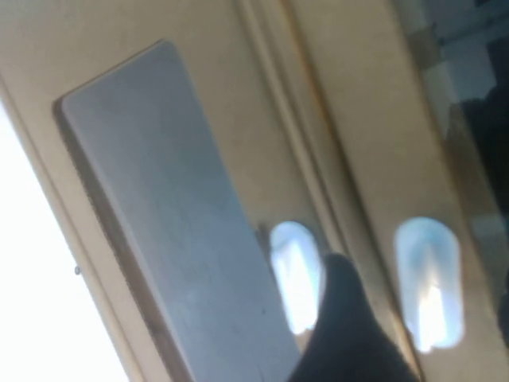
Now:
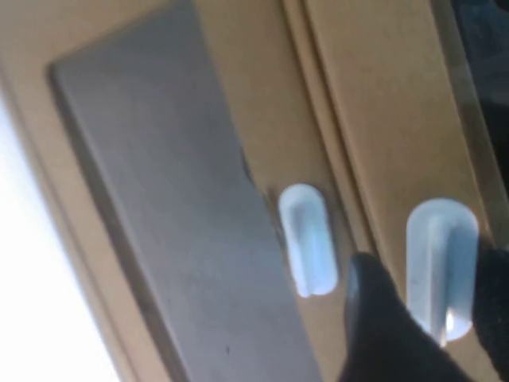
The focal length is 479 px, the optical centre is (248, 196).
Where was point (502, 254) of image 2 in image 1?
on the gripper
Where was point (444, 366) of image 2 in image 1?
on the gripper
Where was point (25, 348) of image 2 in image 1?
out of view
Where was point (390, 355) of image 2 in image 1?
on the gripper
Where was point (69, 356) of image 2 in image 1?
out of view
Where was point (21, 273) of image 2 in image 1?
out of view
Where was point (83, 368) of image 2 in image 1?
out of view
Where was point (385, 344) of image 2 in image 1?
on the gripper
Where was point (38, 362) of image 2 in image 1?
out of view
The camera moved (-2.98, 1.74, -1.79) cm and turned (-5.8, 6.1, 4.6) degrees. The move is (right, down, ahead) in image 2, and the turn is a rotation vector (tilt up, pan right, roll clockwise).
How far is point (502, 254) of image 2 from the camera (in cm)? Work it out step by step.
In image 1: it moves with the camera, so can't triangulate
Depth: about 11.3 cm
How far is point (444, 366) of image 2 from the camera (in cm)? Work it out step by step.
In image 1: it moves with the camera, so can't triangulate
Depth: about 6.8 cm
